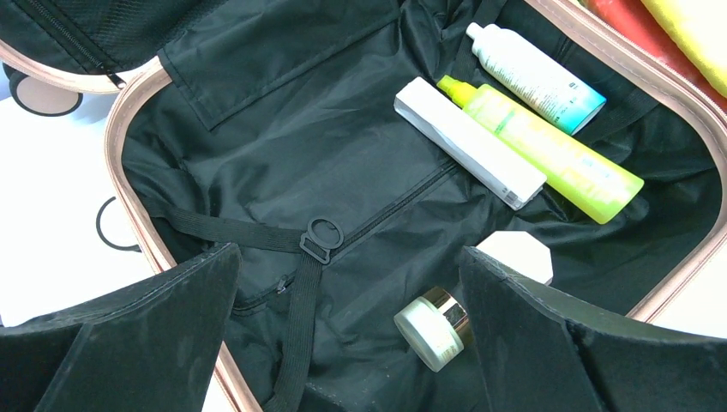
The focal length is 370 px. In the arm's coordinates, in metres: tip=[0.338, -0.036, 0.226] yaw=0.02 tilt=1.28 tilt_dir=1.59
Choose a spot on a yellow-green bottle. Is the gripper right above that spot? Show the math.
Yellow-green bottle: pixel (589, 179)
Spot straight below the gripper: (360, 314)
Error right in the image: about 0.198 m
Error up in the image: about 0.107 m
Image right, in the arm's axes = (cos(yaw), sin(yaw)) = (cos(0.02), sin(0.02)) = (1.000, 0.020)
Image up, in the arm's axes = (-sin(yaw), cos(yaw)) = (-0.020, 1.000)
Move = error right * image right + error up * image up = 0.198 * (1.000, 0.020) + 0.107 * (-0.020, 1.000) = (0.196, 0.111) m
Target = tip + move = (0.338, -0.036) + (0.196, 0.111) = (0.534, 0.075) m
Length of the move = sqrt(0.196^2 + 0.111^2) = 0.225 m
Lined up (within 0.02 m)? 0.225 >= 0.02, so no
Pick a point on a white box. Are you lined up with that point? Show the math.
White box: pixel (501, 169)
Spot straight below the gripper: (360, 314)
Error right in the image: about 0.130 m
Error up in the image: about 0.125 m
Image right, in the arm's axes = (cos(yaw), sin(yaw)) = (cos(0.02), sin(0.02)) = (1.000, 0.020)
Image up, in the arm's axes = (-sin(yaw), cos(yaw)) = (-0.020, 1.000)
Move = error right * image right + error up * image up = 0.130 * (1.000, 0.020) + 0.125 * (-0.020, 1.000) = (0.128, 0.128) m
Target = tip + move = (0.338, -0.036) + (0.128, 0.128) = (0.466, 0.092) m
Length of the move = sqrt(0.128^2 + 0.128^2) = 0.181 m
Lined up (within 0.02 m)? 0.181 >= 0.02, so no
